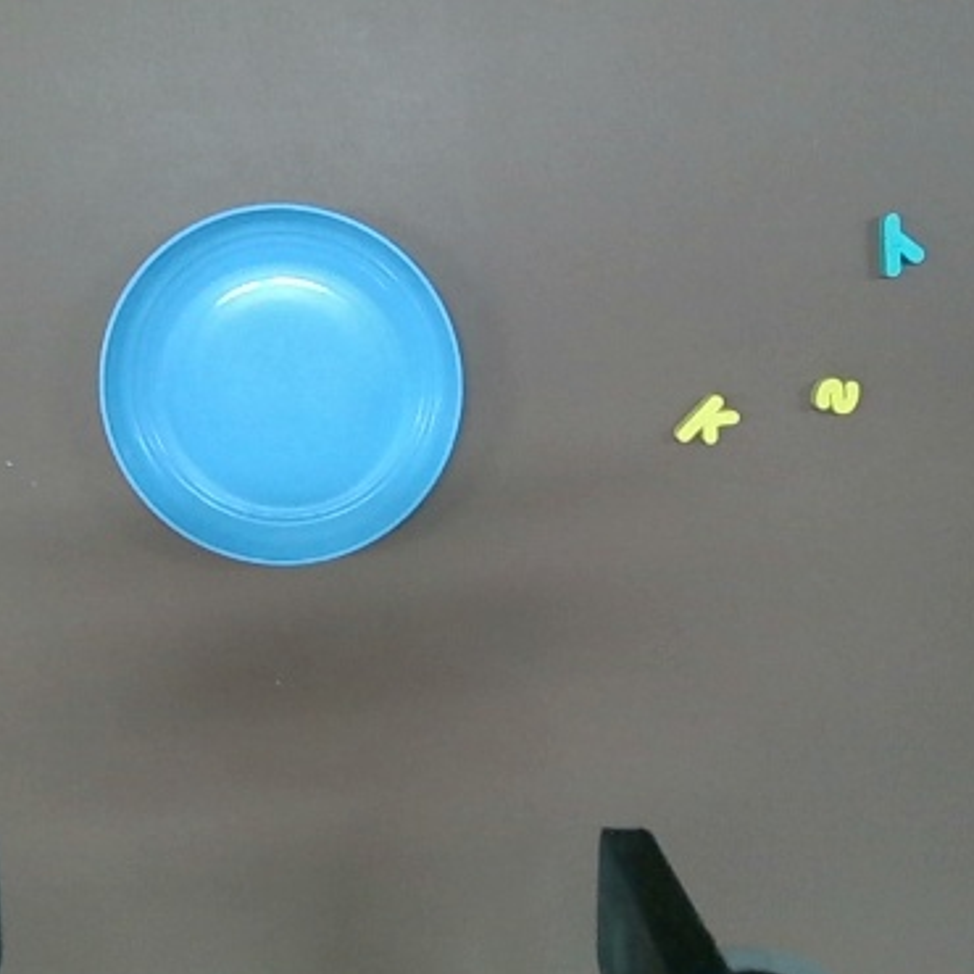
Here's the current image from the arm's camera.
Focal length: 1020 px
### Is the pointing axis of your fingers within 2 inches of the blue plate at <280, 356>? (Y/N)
N.

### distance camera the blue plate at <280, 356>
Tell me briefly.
In camera coordinates, the blue plate at <280, 356> has a depth of 22.4 inches.

